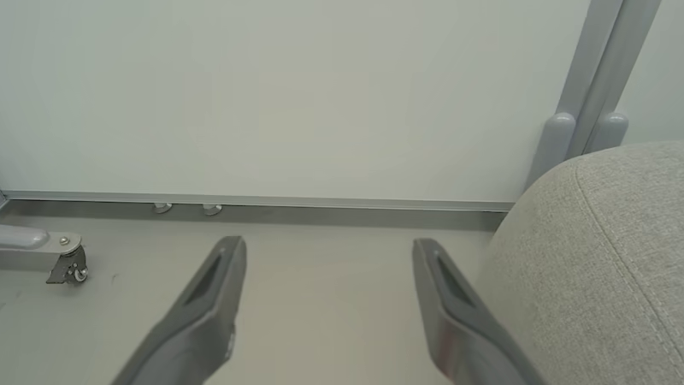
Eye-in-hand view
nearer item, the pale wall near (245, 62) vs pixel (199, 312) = pixel (199, 312)
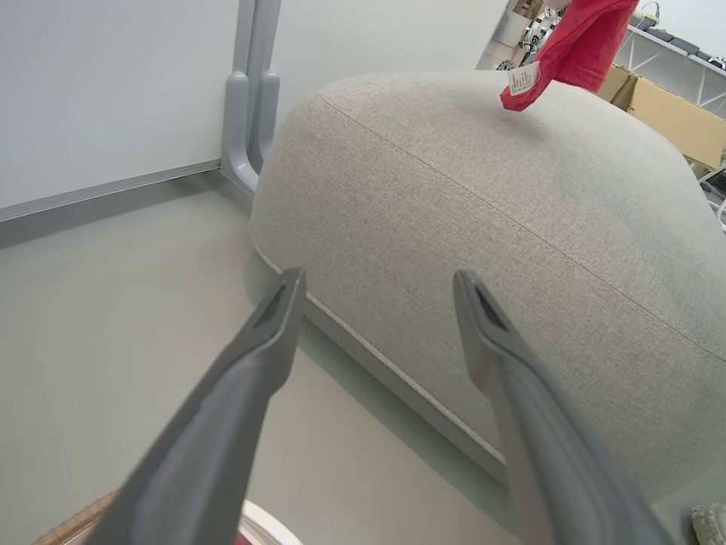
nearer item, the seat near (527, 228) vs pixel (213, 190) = the seat near (527, 228)
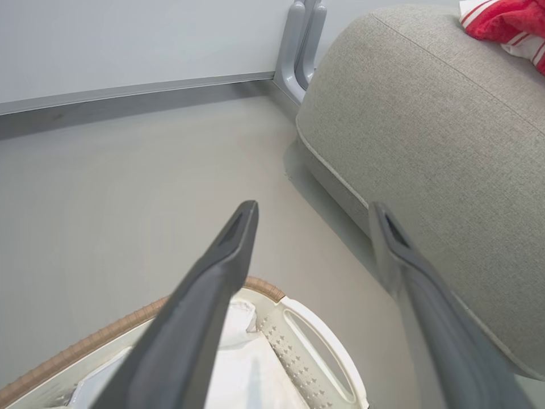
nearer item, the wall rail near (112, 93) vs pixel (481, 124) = pixel (481, 124)
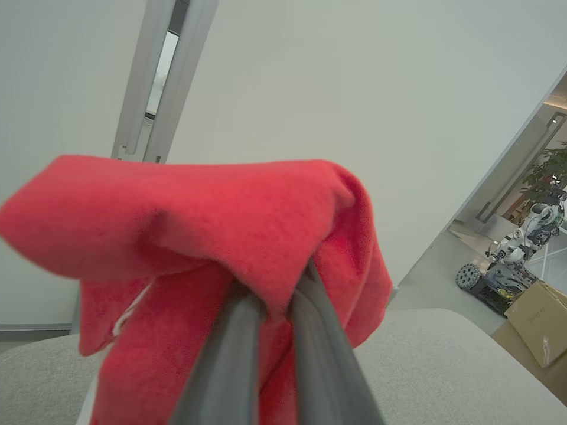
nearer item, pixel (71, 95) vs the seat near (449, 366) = pixel (71, 95)
